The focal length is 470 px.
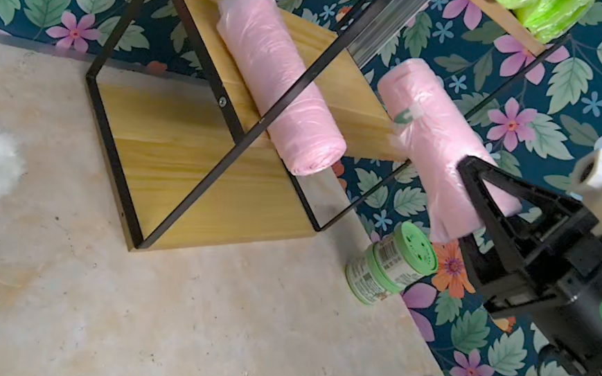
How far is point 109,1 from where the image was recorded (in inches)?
20.51

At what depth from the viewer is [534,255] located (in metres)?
0.309

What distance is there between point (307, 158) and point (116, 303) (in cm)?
20.4

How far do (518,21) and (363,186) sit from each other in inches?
19.23

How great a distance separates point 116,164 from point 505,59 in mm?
589

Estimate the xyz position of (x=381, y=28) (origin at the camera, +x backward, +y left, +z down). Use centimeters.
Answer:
(-81.6, -13.7, -26.7)

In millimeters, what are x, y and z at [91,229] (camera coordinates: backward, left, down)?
(-418, 195, 35)

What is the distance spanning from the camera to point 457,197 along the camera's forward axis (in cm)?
33.2

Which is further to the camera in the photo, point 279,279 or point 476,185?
point 279,279

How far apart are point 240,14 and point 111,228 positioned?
224 mm

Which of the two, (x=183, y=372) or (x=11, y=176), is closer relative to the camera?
(x=11, y=176)

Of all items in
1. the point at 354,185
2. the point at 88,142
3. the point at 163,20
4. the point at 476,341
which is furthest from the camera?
the point at 354,185

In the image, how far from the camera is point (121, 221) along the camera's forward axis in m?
0.446

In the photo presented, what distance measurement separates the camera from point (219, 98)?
1.188 ft

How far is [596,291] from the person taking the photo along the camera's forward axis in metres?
0.310

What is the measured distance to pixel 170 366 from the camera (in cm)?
40.6

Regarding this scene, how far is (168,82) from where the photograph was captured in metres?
0.605
